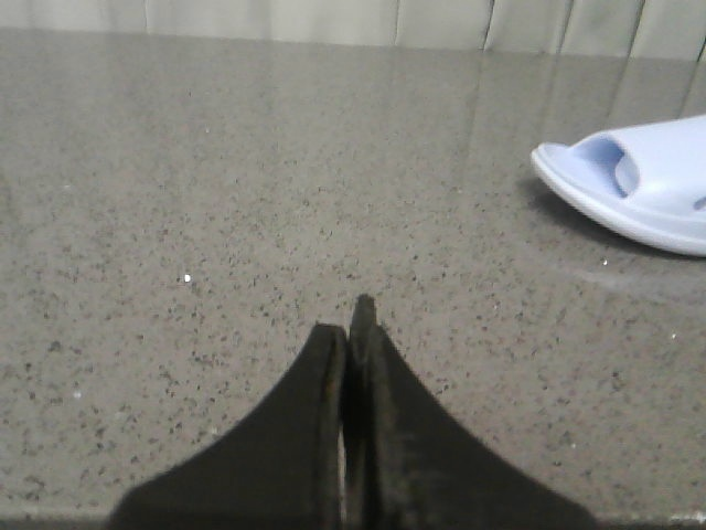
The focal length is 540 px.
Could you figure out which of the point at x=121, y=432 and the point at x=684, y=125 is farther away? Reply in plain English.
That's the point at x=684, y=125.
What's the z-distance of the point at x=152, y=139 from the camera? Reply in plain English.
Approximately 41.9 cm.
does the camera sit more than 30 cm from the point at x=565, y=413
No.
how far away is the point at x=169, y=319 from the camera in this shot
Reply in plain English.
I'd say 24.8 cm.
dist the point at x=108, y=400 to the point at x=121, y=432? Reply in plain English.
Just about 1.7 cm.
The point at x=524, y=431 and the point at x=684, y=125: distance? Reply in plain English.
It's about 24.6 cm.
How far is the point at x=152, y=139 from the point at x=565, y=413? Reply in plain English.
~34.7 cm
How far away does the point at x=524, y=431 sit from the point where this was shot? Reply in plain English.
Estimated at 20.5 cm.
